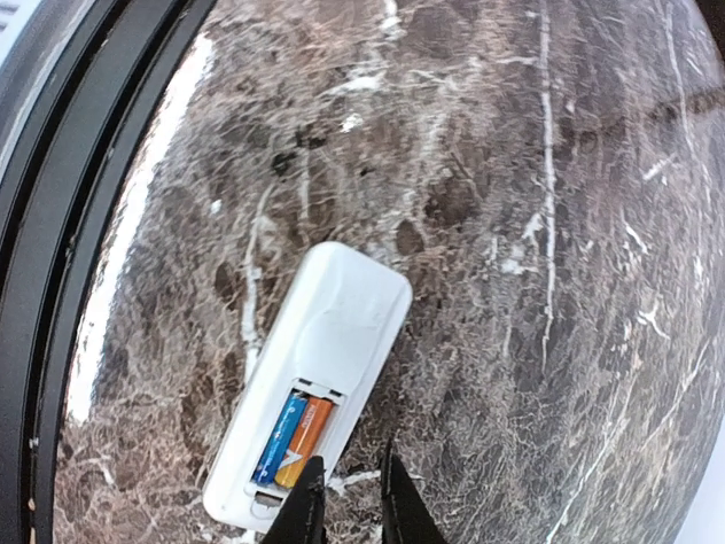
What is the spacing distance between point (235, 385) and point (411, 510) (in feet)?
0.359

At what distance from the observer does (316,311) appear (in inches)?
5.89

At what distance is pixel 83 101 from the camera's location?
129 millimetres

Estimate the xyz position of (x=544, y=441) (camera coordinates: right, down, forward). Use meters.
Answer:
(0.119, 0.110, 0.221)

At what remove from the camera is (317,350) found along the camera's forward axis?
0.148 m

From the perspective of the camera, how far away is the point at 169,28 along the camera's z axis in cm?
14.1

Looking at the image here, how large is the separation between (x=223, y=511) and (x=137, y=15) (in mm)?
224

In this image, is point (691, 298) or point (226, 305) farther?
point (691, 298)

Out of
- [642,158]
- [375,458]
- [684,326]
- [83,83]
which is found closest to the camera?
[83,83]

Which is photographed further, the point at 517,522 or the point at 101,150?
the point at 517,522

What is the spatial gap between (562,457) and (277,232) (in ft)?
0.782

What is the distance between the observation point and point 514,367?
0.209 m

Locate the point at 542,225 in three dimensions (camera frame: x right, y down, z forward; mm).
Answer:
(105, -27, 214)

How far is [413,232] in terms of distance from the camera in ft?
0.605

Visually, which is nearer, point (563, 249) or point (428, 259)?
point (428, 259)

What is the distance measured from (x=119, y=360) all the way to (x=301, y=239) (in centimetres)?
9.4

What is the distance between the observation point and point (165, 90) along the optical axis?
0.143 metres

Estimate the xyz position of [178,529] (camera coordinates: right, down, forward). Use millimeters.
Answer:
(-87, 124, 146)

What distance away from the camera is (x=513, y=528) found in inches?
8.57

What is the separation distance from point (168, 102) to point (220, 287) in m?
0.084

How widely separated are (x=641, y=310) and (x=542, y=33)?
0.221 meters

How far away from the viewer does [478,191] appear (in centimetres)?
19.7

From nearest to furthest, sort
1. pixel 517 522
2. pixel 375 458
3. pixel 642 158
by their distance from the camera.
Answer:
pixel 375 458, pixel 517 522, pixel 642 158
